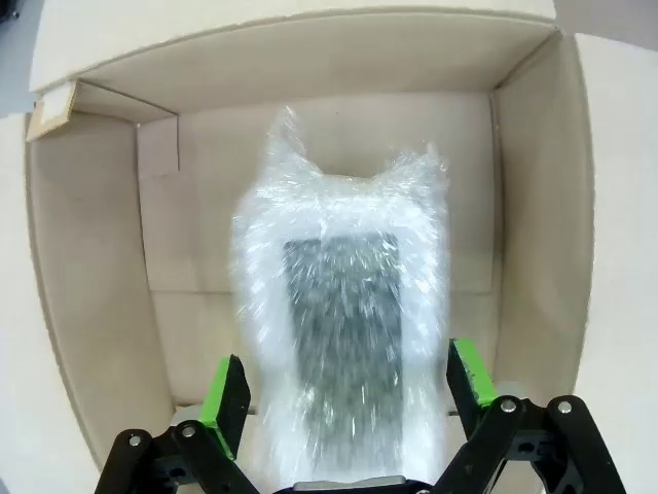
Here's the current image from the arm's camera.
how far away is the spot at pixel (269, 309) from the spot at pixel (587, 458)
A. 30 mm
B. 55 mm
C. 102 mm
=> C
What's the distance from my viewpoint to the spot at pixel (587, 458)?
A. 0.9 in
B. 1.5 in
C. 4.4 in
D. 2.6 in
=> D
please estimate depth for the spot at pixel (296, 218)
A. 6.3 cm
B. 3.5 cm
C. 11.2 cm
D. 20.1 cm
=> C
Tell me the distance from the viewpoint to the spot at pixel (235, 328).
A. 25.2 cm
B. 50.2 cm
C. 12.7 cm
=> A
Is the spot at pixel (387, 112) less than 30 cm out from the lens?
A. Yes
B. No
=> A
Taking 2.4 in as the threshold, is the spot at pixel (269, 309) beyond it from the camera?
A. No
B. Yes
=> B
